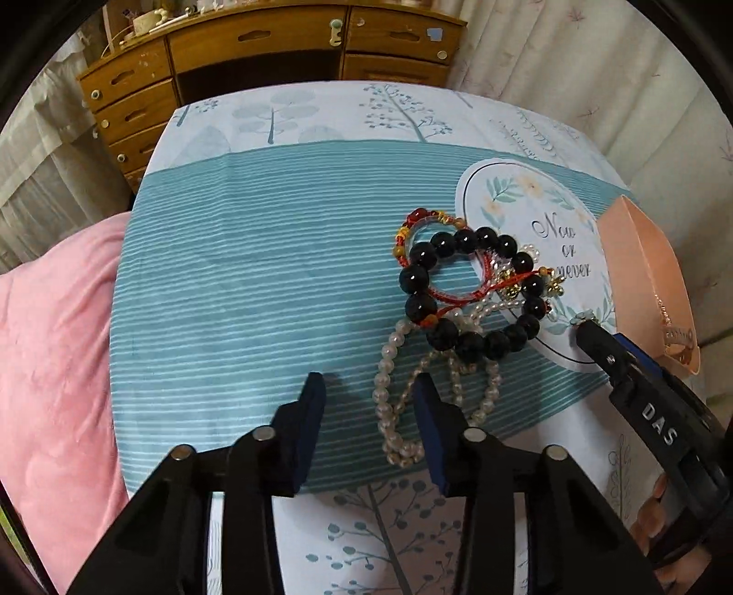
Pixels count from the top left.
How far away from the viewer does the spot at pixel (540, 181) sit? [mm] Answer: I'd say 219 mm.
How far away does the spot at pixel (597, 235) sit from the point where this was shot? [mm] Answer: Looks like 208 mm.
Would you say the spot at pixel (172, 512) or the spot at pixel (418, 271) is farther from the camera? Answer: It would be the spot at pixel (418, 271).
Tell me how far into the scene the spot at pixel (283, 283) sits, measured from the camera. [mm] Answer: It's 145 mm away.
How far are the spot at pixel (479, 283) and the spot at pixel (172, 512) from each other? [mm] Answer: Best guess: 177 mm.
